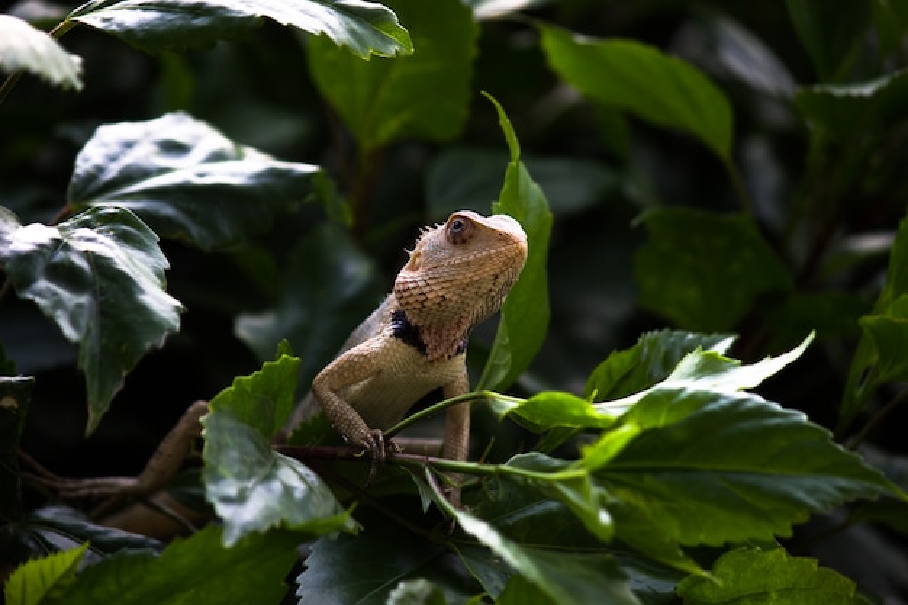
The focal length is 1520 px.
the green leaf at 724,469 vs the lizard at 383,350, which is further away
Looks like the lizard.
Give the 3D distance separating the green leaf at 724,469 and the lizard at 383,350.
My estimate is 9.1 cm.
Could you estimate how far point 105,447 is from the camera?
Somewhere near 37.7 cm.
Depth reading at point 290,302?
I'd estimate 35.4 cm.
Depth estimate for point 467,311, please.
It's roughly 30.3 cm from the lens.
